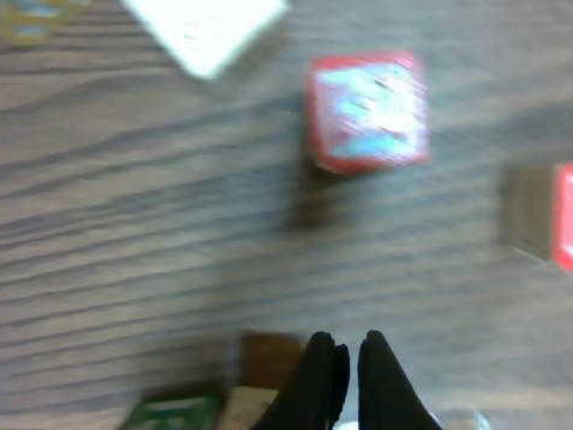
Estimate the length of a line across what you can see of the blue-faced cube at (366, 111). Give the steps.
True size ≈ 3.0 cm
Endpoints: (362, 54), (371, 170)
Apparent size = sqrt((371 - 362)^2 + (170 - 54)^2) = 116 px
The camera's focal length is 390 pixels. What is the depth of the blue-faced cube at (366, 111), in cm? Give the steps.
Depth = focal length * true size / apparent size = 390 * 3.0 / 116 = 10.1 cm
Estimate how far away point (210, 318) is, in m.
0.140
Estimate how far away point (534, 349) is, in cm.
14.5
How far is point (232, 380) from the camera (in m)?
0.143
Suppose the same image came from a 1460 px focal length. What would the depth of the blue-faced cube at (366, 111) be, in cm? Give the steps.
Depth = focal length * true size / apparent size = 1460 * 3.0 / 116 = 37.8 cm
